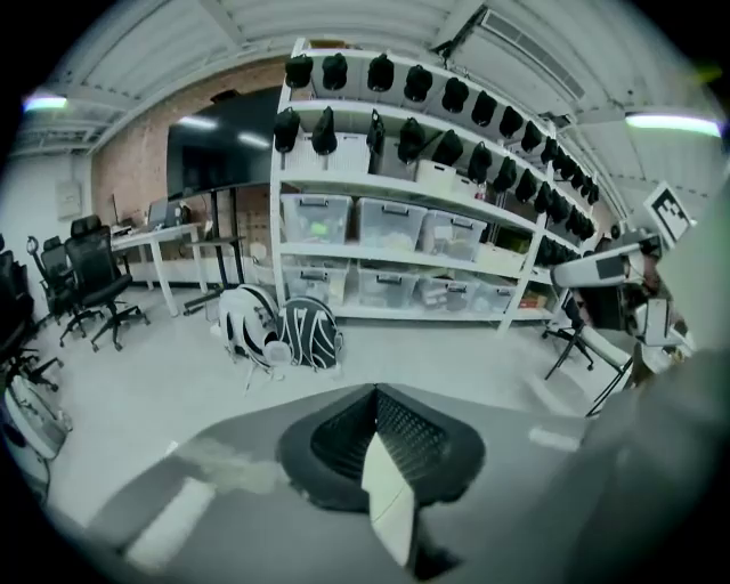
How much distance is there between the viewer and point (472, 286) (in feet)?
3.722

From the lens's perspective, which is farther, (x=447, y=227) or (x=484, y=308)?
(x=484, y=308)

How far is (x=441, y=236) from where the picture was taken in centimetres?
103.9

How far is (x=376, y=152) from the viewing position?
2.461 ft

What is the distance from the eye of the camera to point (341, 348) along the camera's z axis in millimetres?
1096

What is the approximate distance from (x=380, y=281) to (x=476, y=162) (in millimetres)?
954

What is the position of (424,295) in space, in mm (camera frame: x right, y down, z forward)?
(407, 2, 1225)

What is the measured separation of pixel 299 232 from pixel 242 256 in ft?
3.336

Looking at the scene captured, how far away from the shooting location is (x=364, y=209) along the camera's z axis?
0.935 meters

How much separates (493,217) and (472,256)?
37.6 cm

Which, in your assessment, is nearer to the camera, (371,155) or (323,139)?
(323,139)

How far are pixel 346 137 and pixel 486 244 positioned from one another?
1.123m

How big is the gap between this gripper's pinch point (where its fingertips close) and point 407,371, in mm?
994

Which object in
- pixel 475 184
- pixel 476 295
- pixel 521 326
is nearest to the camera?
pixel 475 184

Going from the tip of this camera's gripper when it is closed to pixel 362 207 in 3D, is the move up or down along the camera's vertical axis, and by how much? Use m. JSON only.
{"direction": "up", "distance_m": 0.566}

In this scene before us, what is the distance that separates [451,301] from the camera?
122.4 cm

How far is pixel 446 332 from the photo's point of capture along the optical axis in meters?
1.366

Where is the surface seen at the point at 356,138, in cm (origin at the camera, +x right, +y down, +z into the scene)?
(-6.8, -84.1, 72.9)

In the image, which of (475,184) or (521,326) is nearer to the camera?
(475,184)

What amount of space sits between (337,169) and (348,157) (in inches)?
3.45

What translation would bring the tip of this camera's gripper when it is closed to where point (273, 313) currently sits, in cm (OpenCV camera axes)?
(-55.1, 4.5, 78.7)

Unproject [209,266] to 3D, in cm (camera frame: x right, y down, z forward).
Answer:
(-175.7, -32.4, 147.7)

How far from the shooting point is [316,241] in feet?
3.379

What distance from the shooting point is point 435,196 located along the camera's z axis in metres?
0.906

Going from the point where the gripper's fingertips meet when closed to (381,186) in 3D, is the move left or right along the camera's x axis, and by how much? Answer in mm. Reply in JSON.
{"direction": "right", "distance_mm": 60}

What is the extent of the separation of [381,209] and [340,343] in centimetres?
82.5

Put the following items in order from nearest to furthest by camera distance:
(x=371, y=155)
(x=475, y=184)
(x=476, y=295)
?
(x=371, y=155)
(x=475, y=184)
(x=476, y=295)
